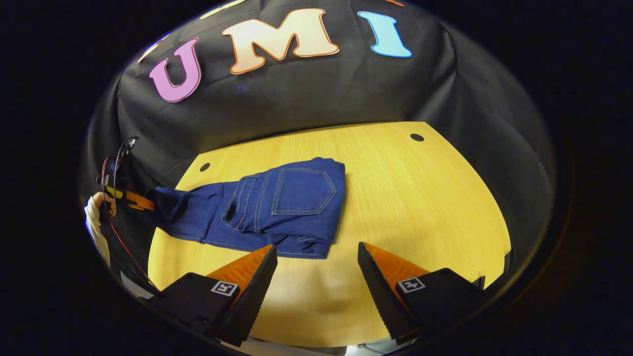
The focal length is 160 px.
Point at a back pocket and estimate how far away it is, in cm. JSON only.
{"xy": [306, 191], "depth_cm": 32.0}
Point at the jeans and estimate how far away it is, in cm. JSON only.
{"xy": [278, 208], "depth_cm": 30.7}
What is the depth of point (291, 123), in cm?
56.5
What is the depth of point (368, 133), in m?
0.54
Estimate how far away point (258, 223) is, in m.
0.30
